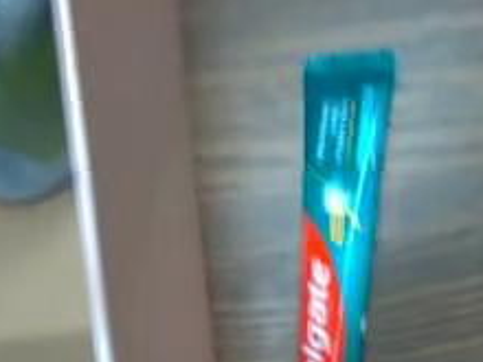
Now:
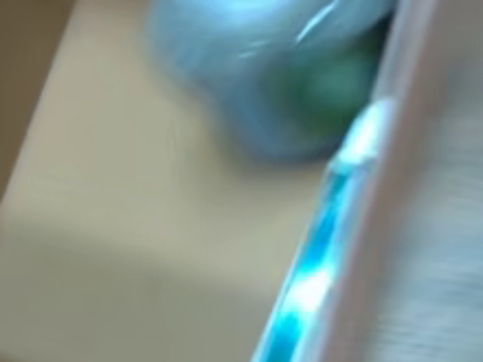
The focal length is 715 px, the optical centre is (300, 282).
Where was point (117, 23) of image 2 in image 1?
out of view
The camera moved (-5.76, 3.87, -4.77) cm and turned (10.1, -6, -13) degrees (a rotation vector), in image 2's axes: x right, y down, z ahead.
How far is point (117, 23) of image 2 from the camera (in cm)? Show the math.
Same point in image 1: out of view, so can't triangulate
Estimated depth ≈ 34.5 cm
